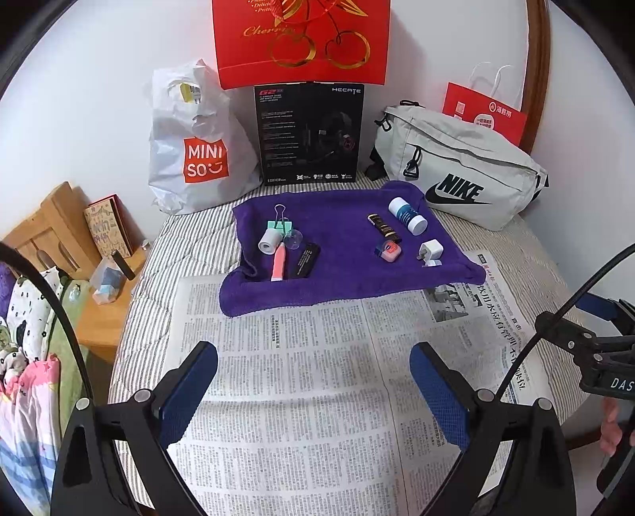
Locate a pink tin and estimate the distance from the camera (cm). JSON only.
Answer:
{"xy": [387, 251], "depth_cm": 35.6}

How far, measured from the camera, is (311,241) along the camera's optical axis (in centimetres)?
39.3

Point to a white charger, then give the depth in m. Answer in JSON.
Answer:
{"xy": [429, 251], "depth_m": 0.348}

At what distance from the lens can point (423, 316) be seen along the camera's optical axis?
1.010 feet

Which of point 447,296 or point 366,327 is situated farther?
point 447,296

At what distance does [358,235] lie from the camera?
0.402 meters

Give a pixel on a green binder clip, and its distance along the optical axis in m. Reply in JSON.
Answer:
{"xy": [279, 225], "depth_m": 0.398}

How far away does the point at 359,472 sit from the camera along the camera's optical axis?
0.607 feet

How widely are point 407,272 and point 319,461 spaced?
9.98 inches

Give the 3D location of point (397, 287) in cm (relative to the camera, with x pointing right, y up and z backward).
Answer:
(11.6, -1.7, -32.6)

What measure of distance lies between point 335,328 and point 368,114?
1.615 feet

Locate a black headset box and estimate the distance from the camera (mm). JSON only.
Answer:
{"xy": [309, 133], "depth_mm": 430}

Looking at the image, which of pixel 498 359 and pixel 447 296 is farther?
pixel 447 296

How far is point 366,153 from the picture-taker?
560 millimetres

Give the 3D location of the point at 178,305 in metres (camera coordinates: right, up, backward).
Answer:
(-0.199, -0.044, -0.318)

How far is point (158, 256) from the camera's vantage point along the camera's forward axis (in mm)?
388

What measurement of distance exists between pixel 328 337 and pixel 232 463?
18.9 centimetres

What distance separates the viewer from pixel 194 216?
0.460m

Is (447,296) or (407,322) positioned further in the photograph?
(447,296)

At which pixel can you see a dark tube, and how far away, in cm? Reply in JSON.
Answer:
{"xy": [383, 227], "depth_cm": 40.4}

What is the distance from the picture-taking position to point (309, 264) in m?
0.351

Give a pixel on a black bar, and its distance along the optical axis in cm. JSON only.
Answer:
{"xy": [304, 259], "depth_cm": 35.5}

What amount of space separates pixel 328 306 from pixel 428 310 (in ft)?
0.467
